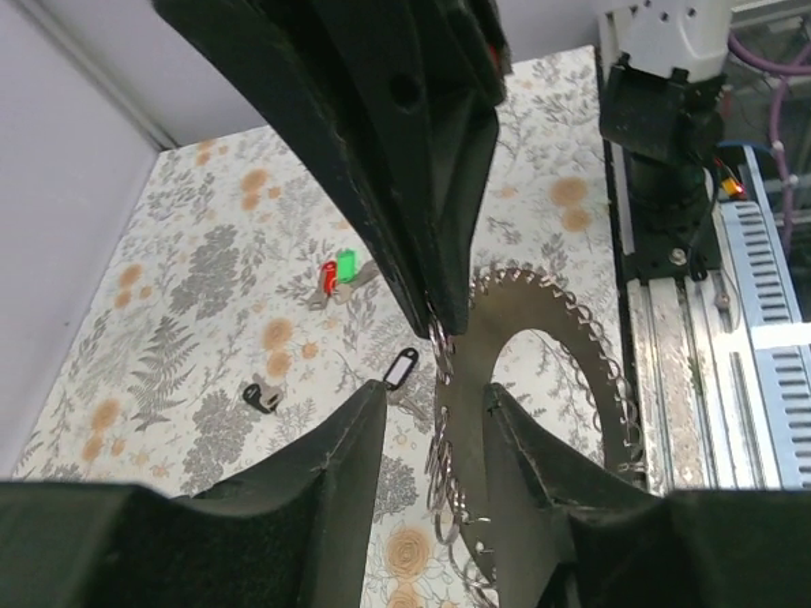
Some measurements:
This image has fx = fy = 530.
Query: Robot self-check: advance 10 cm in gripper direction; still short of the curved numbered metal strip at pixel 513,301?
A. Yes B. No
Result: B. No
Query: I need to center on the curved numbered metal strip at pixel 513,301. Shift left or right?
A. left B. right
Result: B. right
